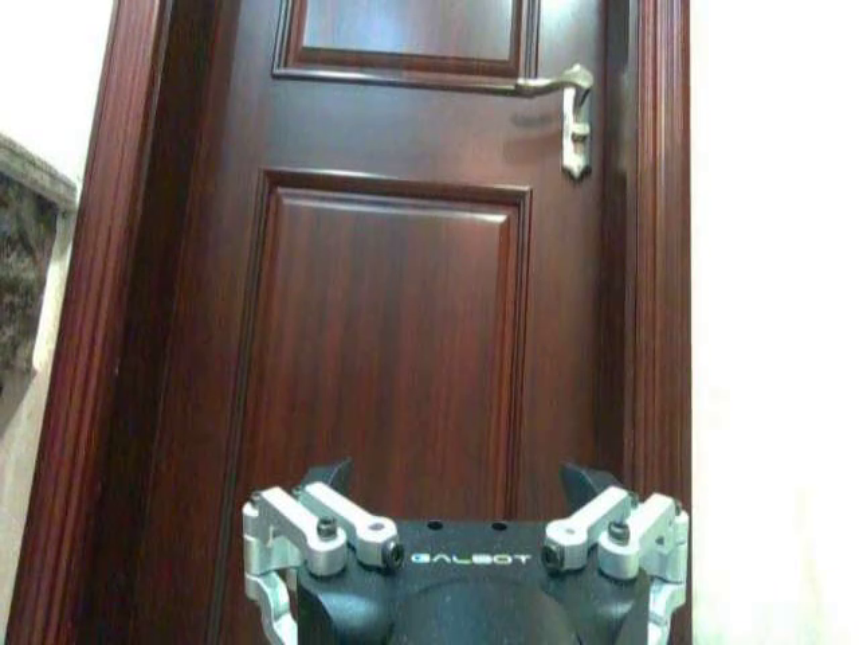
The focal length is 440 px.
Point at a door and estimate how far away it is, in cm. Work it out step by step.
Location: (389, 335)
Edge pixels: (173, 317), (598, 325)
Span in the image = √((598 − 173)² + (325 − 317)²) = 425 px
True span ≈ 67.5 cm
Depth = focal length × true span / span in the image = 440 × 67.5 / 425 = 69.9 cm
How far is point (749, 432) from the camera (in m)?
0.552
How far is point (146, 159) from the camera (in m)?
0.636
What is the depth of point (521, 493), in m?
0.652
